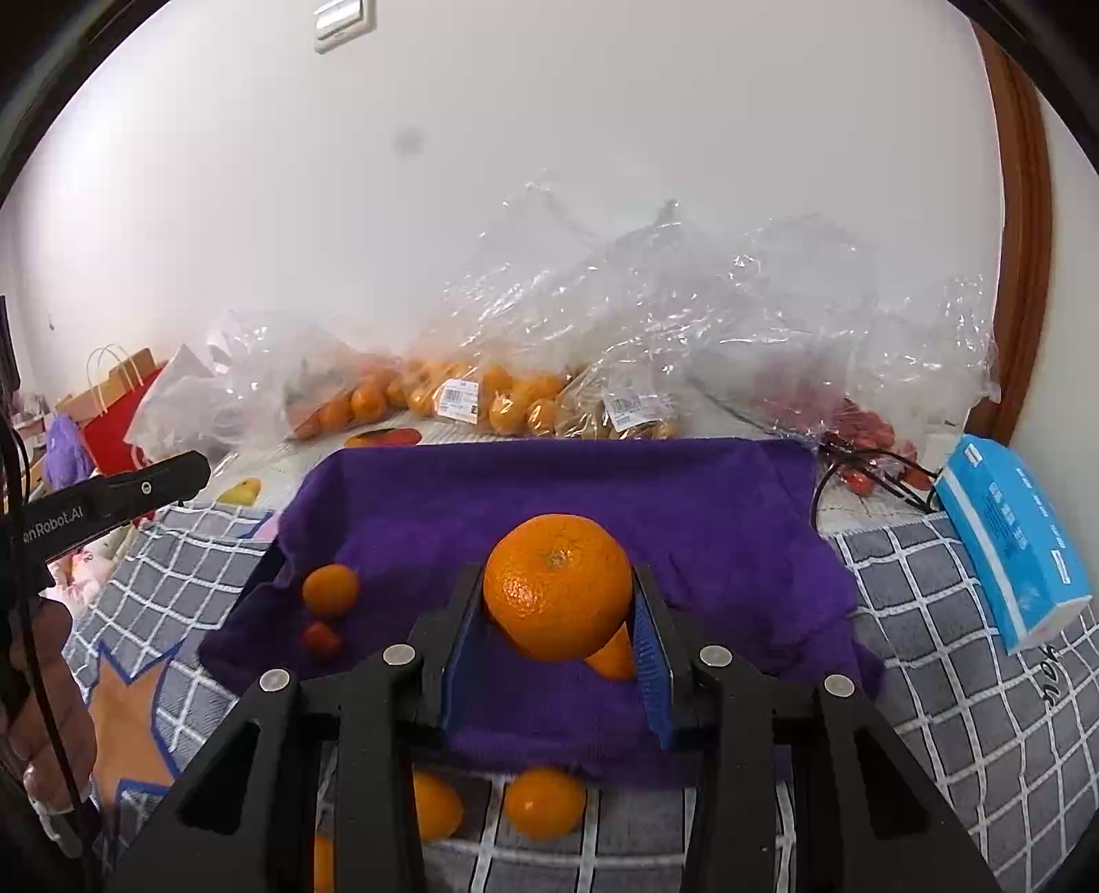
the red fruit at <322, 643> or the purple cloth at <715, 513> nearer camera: the red fruit
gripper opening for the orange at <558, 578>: 36 millimetres
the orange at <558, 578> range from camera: 97 millimetres
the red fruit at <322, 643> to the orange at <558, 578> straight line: 170 millimetres
